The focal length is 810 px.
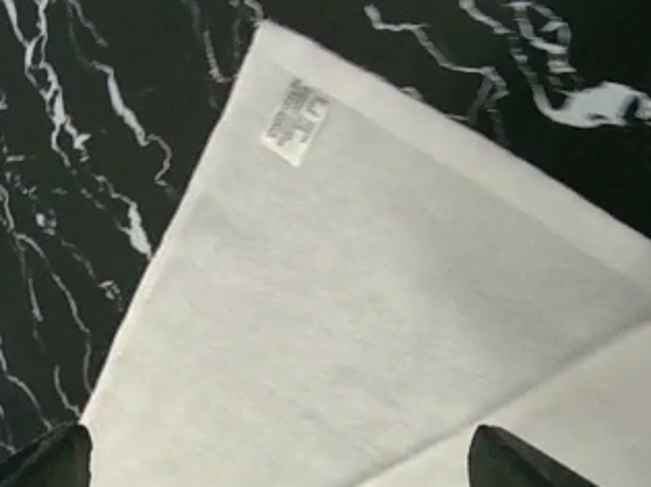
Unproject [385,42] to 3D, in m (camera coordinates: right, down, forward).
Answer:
(0.024, -0.082, 0.348)

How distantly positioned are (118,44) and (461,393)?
262mm

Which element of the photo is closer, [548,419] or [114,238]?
[548,419]

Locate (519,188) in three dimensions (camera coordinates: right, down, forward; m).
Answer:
(0.072, -0.020, 0.311)

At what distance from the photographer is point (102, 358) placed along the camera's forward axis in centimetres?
44.5

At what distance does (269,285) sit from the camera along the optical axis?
37.5cm

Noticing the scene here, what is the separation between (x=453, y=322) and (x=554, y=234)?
0.053 m

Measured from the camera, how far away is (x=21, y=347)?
19.25 inches

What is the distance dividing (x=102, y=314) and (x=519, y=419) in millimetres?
244

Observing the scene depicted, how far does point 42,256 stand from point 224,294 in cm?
14.8

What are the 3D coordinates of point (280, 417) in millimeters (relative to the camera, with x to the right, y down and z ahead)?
(-21, 81, 369)

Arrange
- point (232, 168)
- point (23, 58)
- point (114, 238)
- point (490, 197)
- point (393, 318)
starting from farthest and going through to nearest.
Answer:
point (23, 58) > point (114, 238) > point (232, 168) > point (393, 318) > point (490, 197)

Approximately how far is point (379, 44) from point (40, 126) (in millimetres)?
230

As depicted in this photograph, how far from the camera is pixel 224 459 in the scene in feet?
1.273

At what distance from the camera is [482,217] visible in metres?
0.319

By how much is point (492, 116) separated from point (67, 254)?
0.863ft

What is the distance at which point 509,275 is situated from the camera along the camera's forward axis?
31.3 cm

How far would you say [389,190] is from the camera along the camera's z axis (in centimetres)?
34.2

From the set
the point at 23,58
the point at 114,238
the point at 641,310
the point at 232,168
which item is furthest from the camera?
the point at 23,58

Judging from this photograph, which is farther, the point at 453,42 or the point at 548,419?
the point at 453,42

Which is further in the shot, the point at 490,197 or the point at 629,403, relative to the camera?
the point at 490,197

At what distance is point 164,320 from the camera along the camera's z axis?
0.414 meters

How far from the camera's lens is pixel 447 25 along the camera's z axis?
1.089 feet
